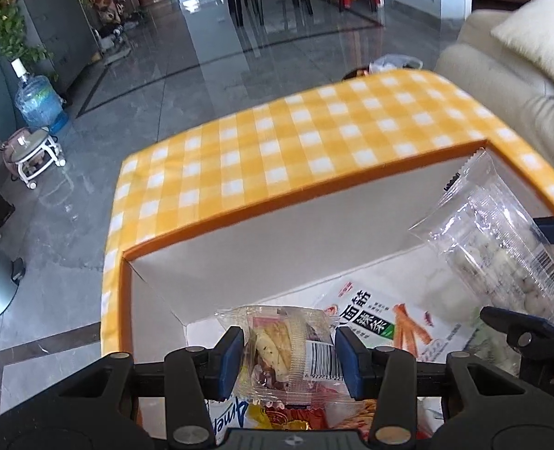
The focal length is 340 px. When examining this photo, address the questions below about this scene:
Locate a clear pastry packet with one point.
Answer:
[283, 347]

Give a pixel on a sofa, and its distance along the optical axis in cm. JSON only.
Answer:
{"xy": [522, 98], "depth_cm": 51.4}

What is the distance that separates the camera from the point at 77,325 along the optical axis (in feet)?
2.618

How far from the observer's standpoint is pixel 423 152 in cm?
22.6

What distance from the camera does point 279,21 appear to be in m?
2.287

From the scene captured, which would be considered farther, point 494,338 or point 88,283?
point 88,283

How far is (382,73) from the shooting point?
546 millimetres

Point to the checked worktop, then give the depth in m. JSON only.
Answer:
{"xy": [292, 139], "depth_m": 0.451}

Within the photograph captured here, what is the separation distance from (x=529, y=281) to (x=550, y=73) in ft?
1.960

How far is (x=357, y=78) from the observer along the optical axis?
542 mm

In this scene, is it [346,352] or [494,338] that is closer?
[346,352]

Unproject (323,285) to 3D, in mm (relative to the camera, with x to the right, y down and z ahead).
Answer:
(40, 53, 296)

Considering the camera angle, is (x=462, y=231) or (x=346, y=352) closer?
(x=346, y=352)

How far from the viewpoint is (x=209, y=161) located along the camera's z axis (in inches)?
17.92

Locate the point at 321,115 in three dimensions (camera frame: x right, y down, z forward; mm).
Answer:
(63, -160, 480)

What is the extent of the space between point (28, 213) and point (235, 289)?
1.451 metres

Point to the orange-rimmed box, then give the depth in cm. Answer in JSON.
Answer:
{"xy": [292, 204], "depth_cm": 22.7}

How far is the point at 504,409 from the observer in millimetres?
55

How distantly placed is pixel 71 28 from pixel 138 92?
130.5 centimetres

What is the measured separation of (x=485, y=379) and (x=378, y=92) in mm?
509

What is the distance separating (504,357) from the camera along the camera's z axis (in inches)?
6.72
